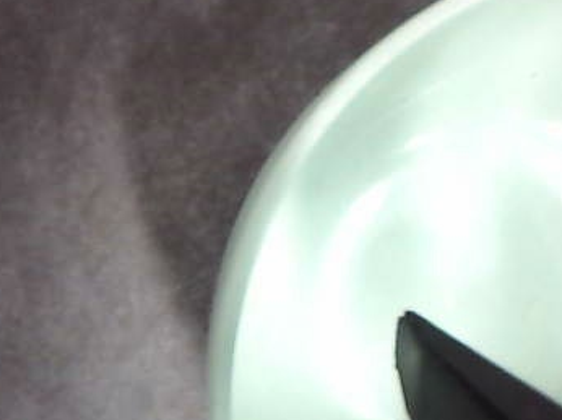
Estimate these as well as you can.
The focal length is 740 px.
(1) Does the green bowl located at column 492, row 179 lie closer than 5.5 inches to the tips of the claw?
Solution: yes
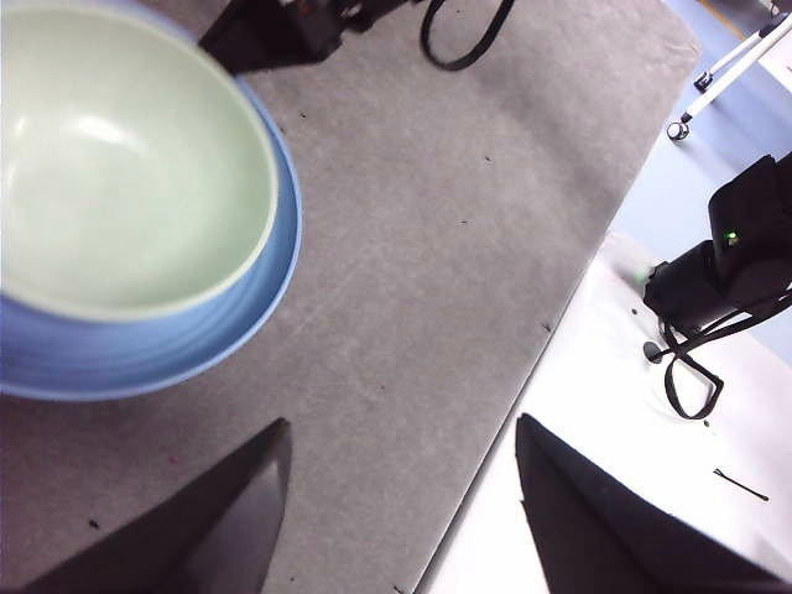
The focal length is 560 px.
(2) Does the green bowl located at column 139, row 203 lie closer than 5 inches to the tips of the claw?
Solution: no
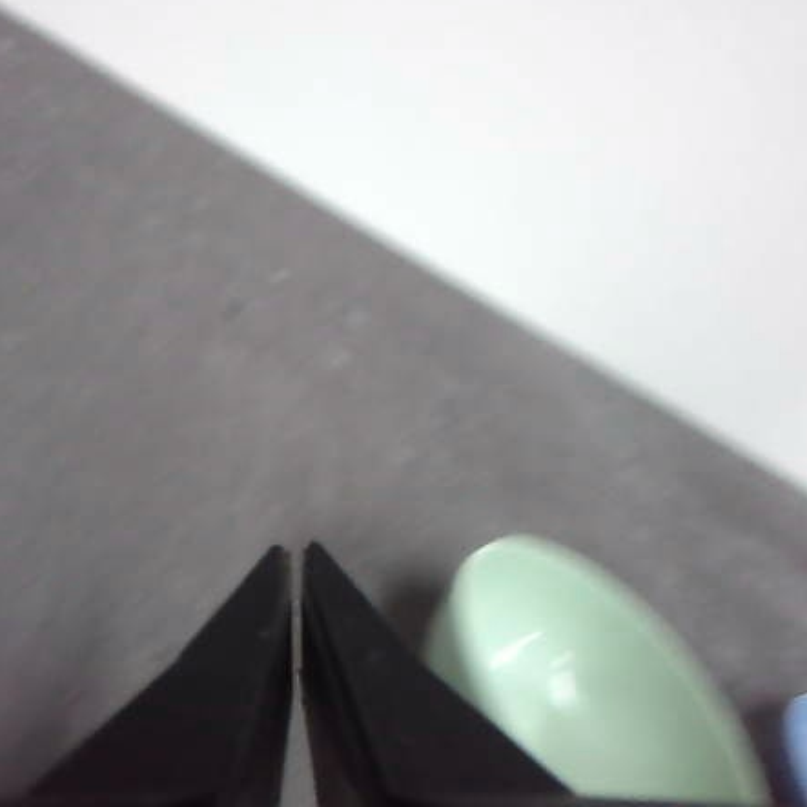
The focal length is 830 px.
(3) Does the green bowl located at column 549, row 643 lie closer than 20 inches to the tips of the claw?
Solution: yes
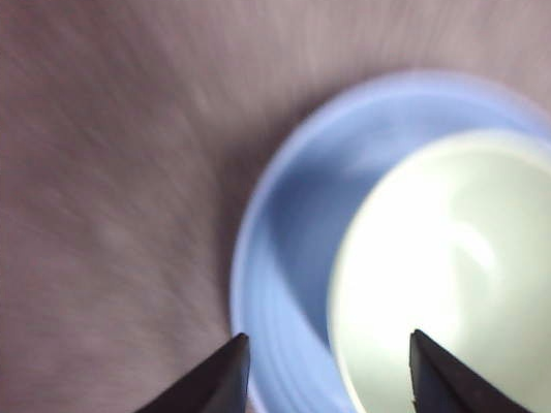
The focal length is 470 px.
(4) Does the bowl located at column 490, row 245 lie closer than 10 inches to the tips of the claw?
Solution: yes
